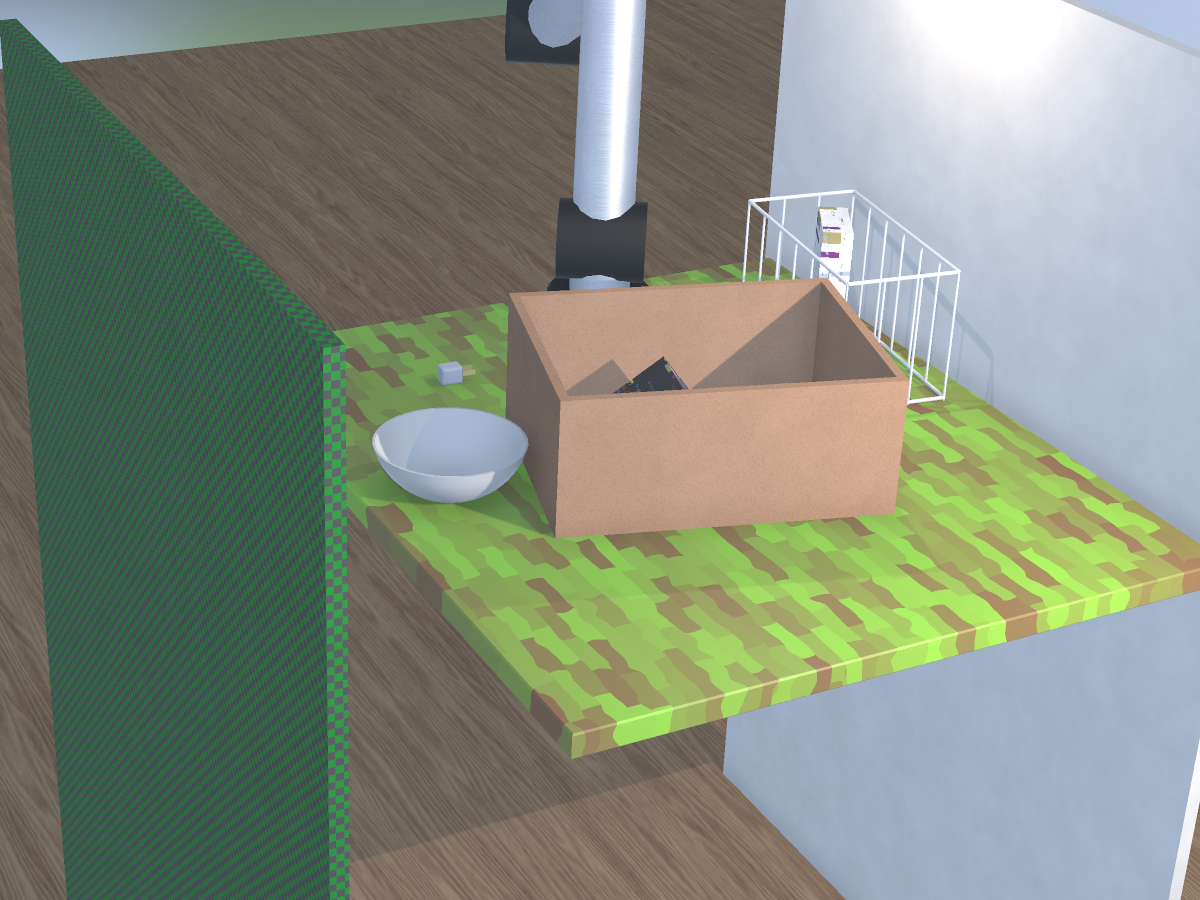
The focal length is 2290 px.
Quick one: depth of the bowl at [450, 452]? In m, please. Round it. Leave out the unit.
2.7

What's the depth of the charger at [453, 372] in this frame? In m, please. Round it. Leave out the unit.
2.9

Which is nearer in depth, pixel [907, 210] or pixel [621, 405]?
pixel [621, 405]

Depth estimate for pixel [996, 209], please. In m, please. Round it. Leave out the unit.
2.8

